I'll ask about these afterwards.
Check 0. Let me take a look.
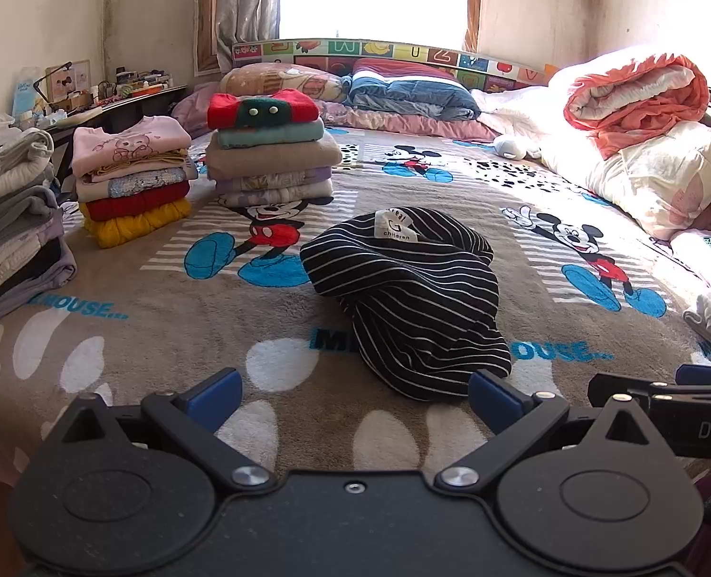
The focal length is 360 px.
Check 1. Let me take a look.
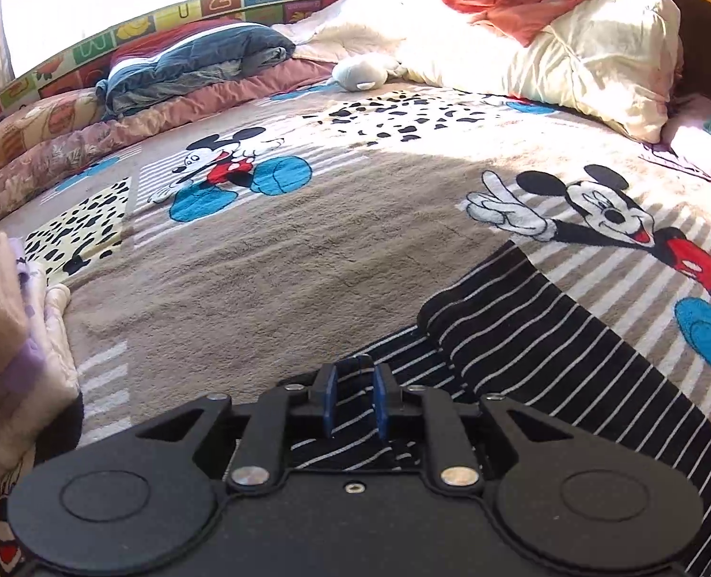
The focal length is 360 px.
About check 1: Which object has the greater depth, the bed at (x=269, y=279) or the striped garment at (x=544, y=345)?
The bed.
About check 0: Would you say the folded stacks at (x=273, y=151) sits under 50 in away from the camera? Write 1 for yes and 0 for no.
1
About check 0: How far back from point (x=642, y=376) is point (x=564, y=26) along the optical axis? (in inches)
39.8 in.
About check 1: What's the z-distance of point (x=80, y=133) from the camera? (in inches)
26.5 in.
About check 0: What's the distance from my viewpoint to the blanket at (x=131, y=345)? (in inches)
13.0 in.
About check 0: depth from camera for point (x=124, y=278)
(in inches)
16.9 in.
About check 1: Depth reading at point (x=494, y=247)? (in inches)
10.4 in.
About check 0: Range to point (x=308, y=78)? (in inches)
53.3 in.
